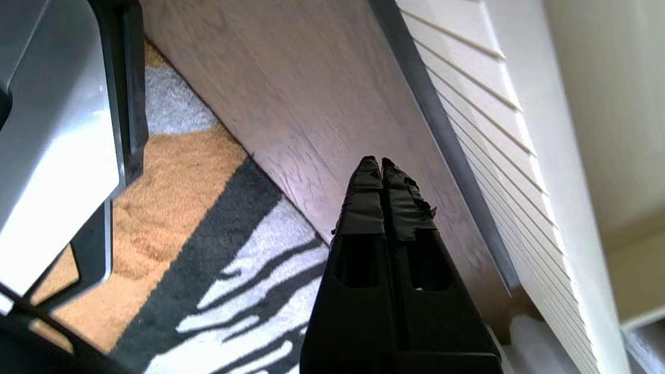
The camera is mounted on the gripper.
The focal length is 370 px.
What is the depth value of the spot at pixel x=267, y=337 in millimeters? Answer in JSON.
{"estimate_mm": 775}
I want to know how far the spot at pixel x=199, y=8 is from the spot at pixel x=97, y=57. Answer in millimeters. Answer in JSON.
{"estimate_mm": 252}
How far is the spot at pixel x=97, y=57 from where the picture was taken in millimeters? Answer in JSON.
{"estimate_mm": 267}
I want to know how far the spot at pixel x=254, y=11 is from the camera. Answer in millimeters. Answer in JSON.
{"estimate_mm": 489}
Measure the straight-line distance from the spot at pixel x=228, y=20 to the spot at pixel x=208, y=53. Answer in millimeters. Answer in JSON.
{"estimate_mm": 52}
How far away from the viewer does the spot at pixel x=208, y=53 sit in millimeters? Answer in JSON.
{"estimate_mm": 506}
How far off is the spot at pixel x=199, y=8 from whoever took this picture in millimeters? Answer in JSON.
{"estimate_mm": 479}
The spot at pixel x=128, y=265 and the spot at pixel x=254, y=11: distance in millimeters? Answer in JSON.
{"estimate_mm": 473}
